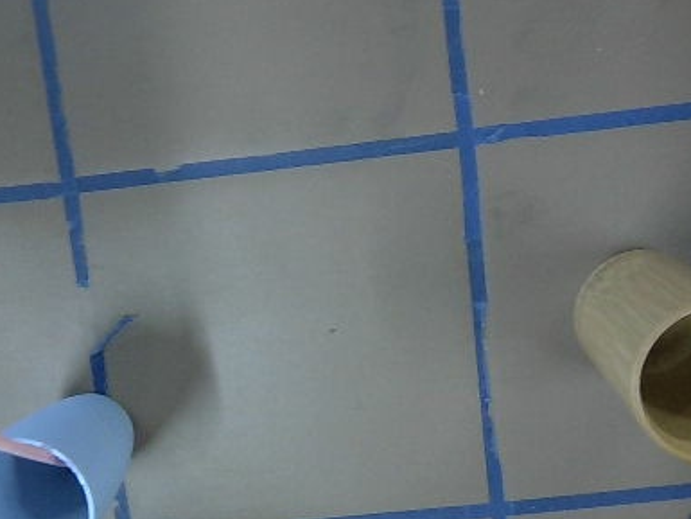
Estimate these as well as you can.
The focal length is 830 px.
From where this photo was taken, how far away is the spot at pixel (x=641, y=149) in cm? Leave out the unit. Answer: 49.5
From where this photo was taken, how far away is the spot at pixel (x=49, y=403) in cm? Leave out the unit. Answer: 55.1
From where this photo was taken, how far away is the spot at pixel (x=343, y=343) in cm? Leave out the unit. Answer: 52.9
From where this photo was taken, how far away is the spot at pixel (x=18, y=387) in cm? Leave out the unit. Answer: 55.0
